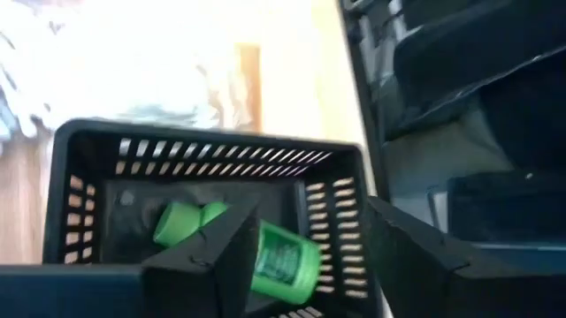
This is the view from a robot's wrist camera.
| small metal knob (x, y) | Not in frame. |
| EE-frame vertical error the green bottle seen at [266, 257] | Down 5.2 cm. |
